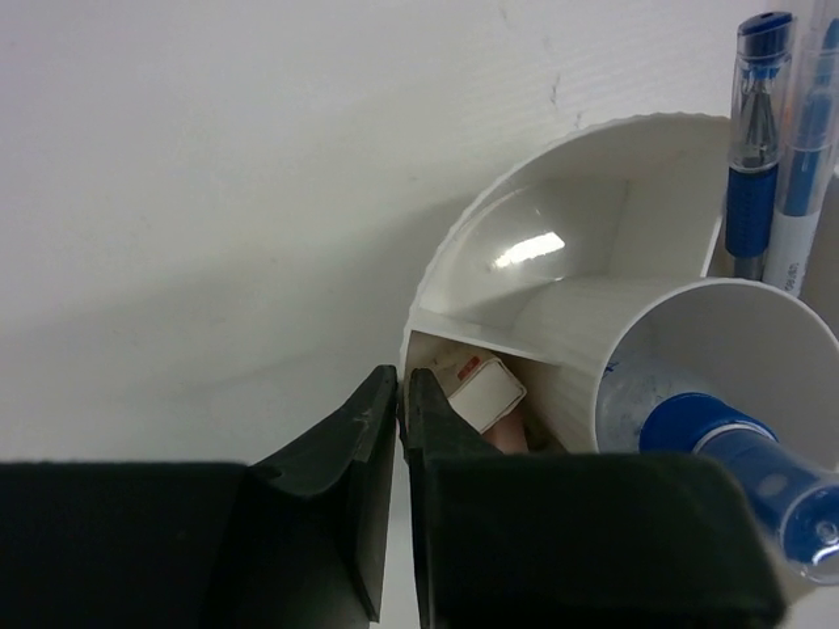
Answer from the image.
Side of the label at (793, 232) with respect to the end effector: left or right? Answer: right
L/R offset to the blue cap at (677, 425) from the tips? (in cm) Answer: right by 6.6
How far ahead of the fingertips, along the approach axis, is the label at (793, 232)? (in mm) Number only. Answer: 17
